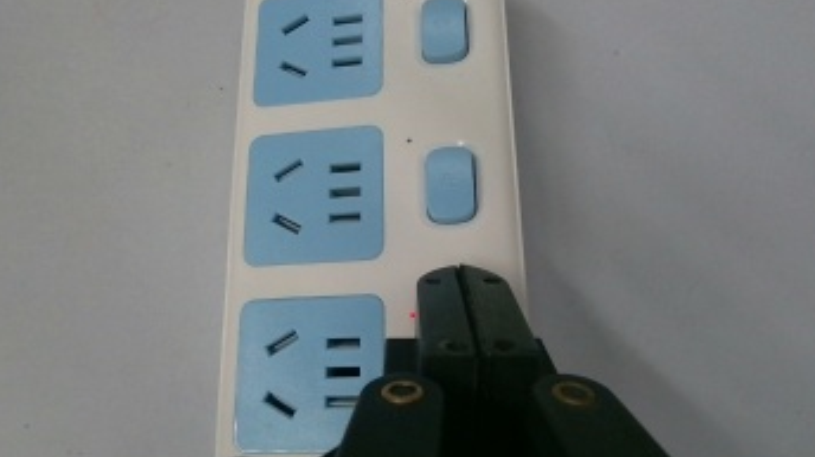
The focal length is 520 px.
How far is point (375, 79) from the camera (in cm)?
12.8
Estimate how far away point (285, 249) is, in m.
0.121
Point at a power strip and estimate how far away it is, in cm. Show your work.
Position in the image: (375, 200)
Endpoints: (233, 217), (519, 236)
Size in the image = sqrt((519 - 233)**2 + (236 - 217)**2) = 287 px
True size ~ 6.8 cm
Distance from the camera = focal length * true size / size in the image = 520 * 6.8 / 287 = 12.3 cm
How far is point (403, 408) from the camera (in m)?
0.066
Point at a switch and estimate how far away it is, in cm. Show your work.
Position in the image: (444, 10)
Endpoints: (422, 29), (465, 29)
Size in the image = 465 - 422 = 43 px
True size ~ 1.1 cm
Distance from the camera = focal length * true size / size in the image = 520 * 1.1 / 43 = 13.3 cm
